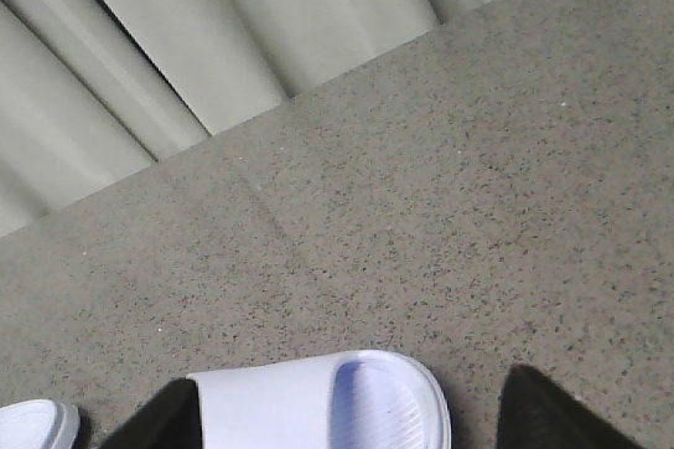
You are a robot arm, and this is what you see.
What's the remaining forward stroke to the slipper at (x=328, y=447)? 11.3cm
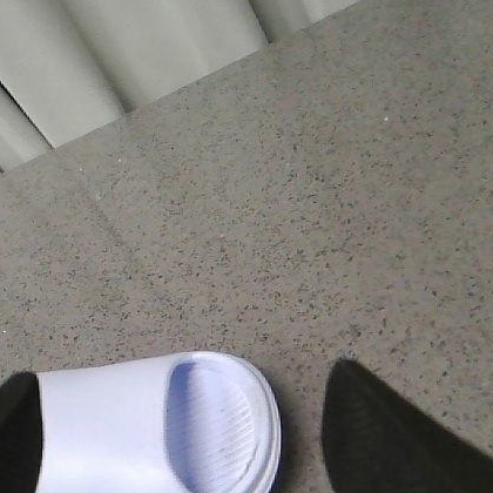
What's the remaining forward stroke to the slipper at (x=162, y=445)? 11.1cm
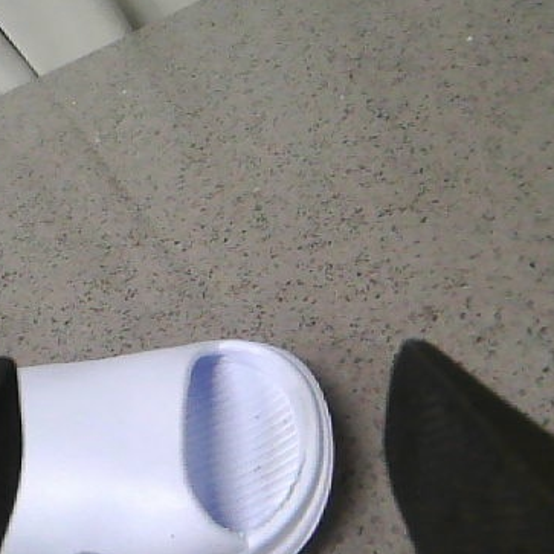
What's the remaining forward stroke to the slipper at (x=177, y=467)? 10.9cm
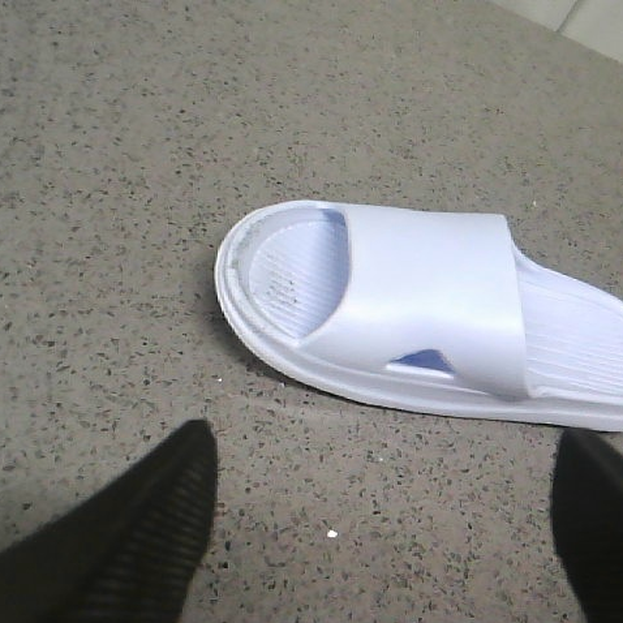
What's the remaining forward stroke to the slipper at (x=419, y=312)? 14.1cm
